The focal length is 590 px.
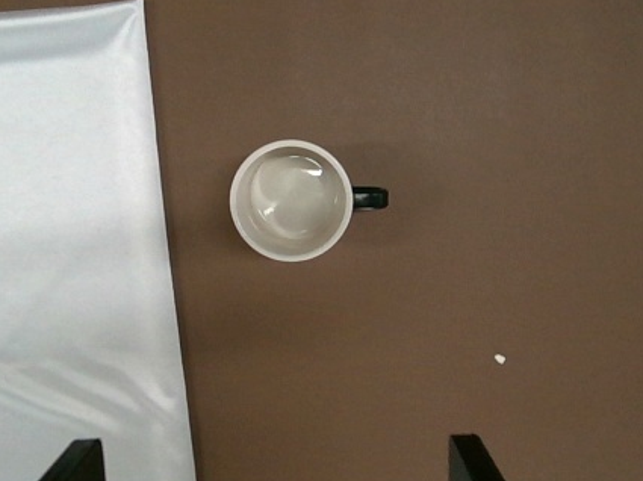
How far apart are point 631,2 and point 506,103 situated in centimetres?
13.8

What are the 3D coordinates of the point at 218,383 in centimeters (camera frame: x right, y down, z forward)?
(-9.9, 13.7, 56.3)

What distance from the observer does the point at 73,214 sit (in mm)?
538

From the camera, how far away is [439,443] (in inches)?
22.41

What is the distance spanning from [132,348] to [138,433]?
0.09 m

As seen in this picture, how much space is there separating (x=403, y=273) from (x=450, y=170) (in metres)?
0.10

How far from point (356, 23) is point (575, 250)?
28.8cm

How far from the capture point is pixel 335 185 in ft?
1.69

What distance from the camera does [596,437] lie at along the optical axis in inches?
22.31

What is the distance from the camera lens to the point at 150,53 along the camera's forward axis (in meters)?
0.52

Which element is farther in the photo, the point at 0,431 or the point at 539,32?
the point at 0,431

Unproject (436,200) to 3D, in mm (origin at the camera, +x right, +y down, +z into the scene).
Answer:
(105, -37, 536)

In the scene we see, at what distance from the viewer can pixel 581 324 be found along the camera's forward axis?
551 millimetres

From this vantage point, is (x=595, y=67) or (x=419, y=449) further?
(x=419, y=449)

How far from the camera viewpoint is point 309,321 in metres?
0.55

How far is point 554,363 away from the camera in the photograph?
557mm

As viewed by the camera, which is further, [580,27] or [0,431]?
[0,431]

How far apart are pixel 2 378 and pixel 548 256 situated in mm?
532

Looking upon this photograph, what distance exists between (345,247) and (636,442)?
341 mm

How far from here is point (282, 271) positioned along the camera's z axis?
547 millimetres

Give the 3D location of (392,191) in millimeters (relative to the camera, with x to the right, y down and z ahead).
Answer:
(65, -45, 536)
